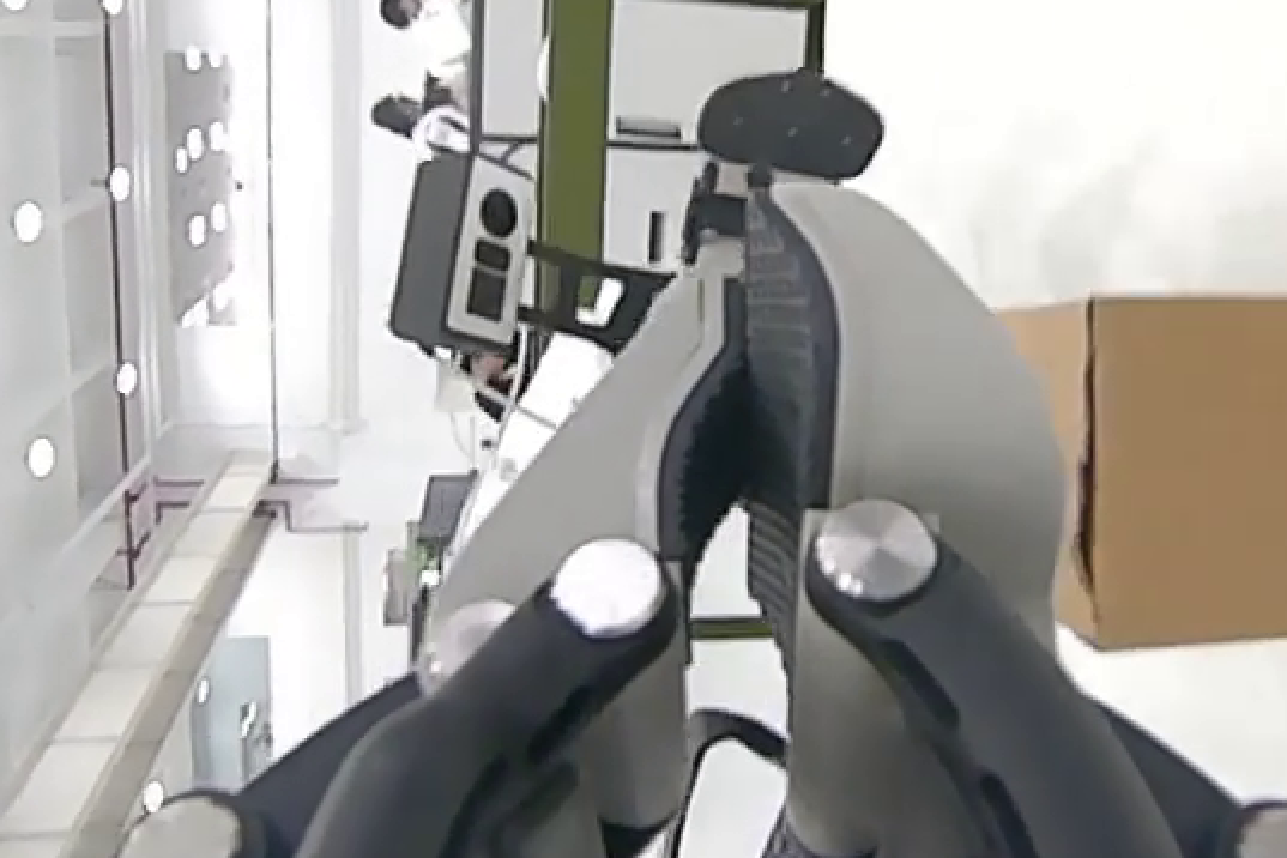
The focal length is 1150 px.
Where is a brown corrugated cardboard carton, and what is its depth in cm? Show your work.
Position in the image: (1213, 425)
Opposite edges: (1189, 297), (1200, 642)
Size in pixels = sqrt((1200 - 1189)**2 + (642 - 297)**2) = 345 px
Physical size ~ 8.4 cm
Distance = focal length * physical size / size in pixels = 1150 * 8.4 / 345 = 28.0 cm
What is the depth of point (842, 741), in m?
0.087
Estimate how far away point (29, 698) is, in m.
5.442
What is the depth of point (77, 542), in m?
6.056
